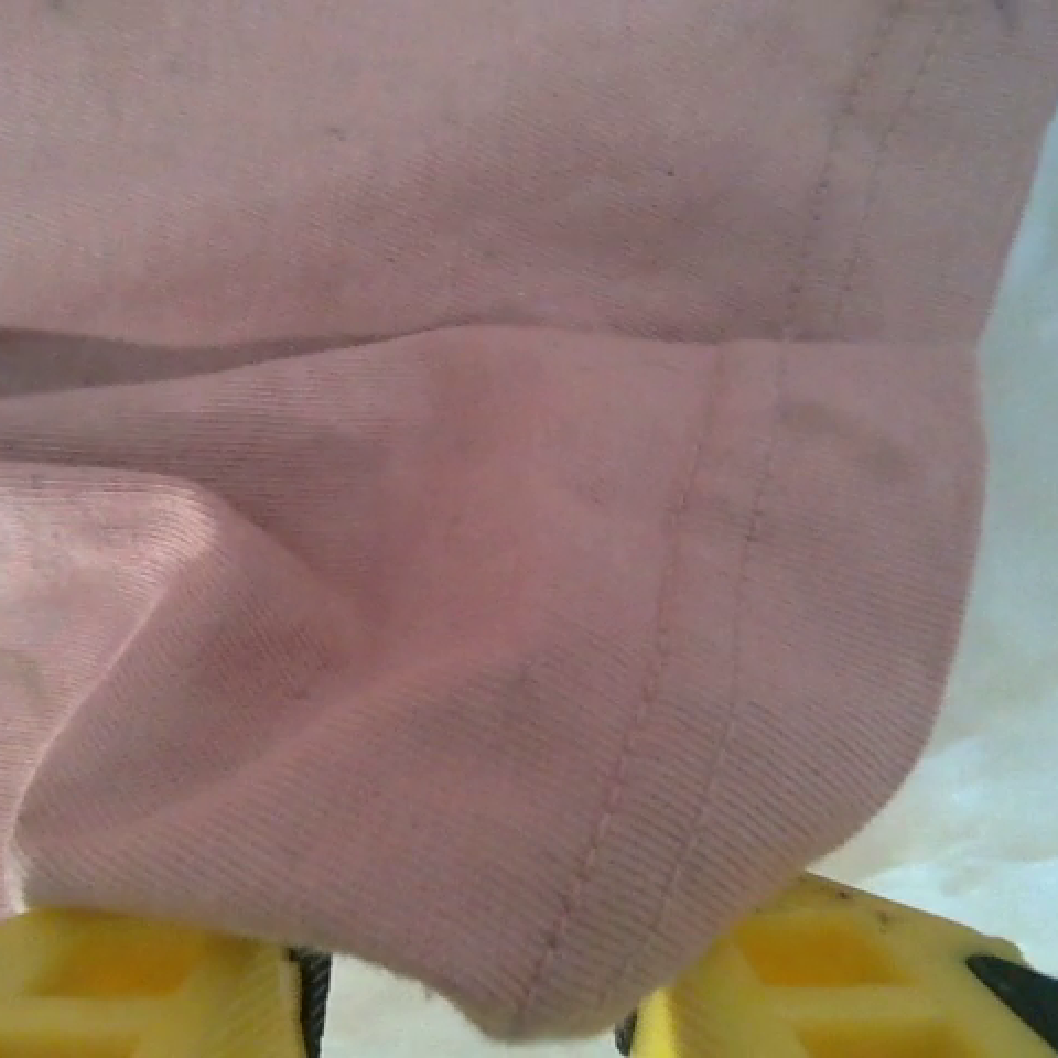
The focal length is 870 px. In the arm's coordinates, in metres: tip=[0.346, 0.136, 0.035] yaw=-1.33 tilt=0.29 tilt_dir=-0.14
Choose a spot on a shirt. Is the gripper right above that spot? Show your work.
Shirt: at (642, 838)
Where the gripper would land: (448, 763)
Offset right in the image ≈ 0.009 m
Offset up in the image ≈ 0.019 m (as if seen from straight overhead; perspective puts the point's pixel below the landing spot)
Image right, in the arm's axes = (cos(yaw), sin(yaw)) = (cos(-1.33), sin(-1.33)) = (0.238, -0.971)
Image up, in the arm's axes = (-sin(yaw), cos(yaw)) = (0.971, 0.238)
Move = offset right × image right + offset up × image up = 0.009 × (0.238, -0.971) + 0.019 × (0.971, 0.238) = (0.021, -0.004) m
New position = tip + move = (0.346, 0.136) + (0.021, -0.004) = (0.367, 0.132) m
Distance to move = √(0.021² + (-0.004)²) = 0.021 m
Lined up (within 0.02 m)? 0.021 ≥ 0.02, so no
